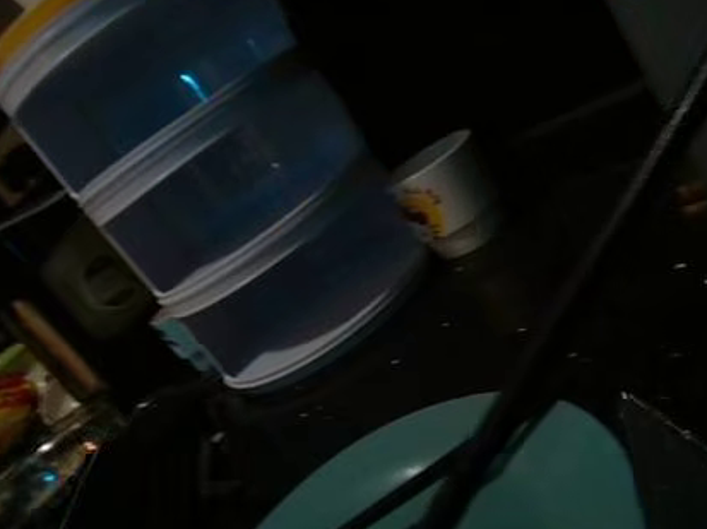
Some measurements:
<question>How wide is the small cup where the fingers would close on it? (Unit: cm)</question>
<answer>Probably around 6.9 centimetres.</answer>
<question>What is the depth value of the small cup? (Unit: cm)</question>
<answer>About 55.4 centimetres from the camera.</answer>
